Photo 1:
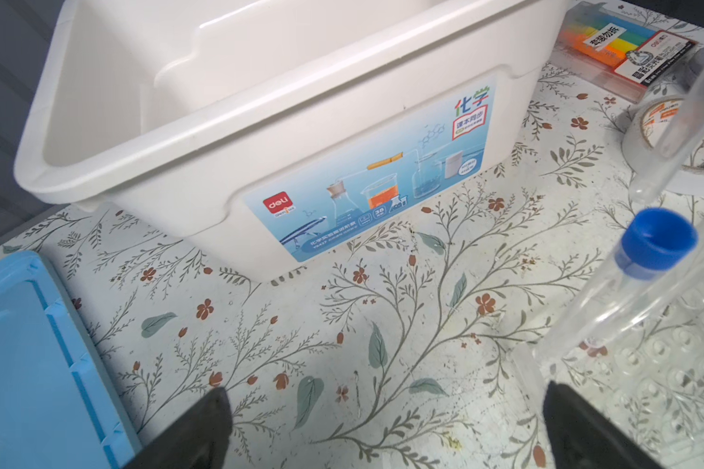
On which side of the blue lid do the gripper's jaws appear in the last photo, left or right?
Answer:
left
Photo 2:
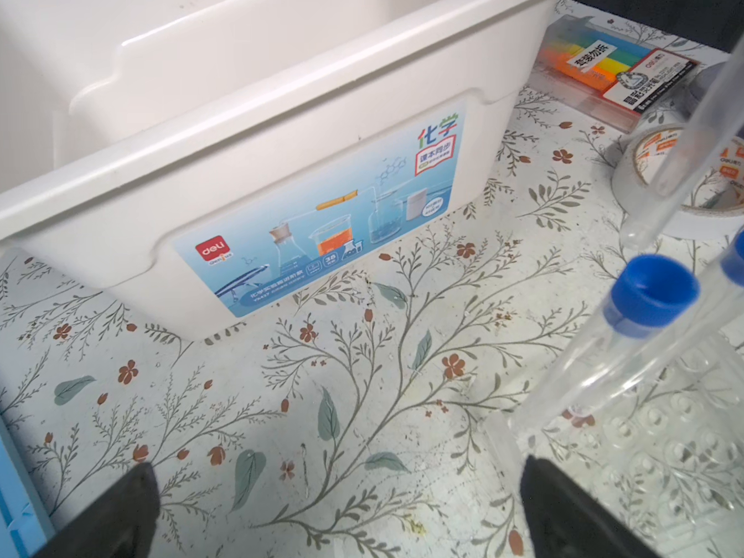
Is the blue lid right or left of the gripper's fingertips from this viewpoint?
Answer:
right
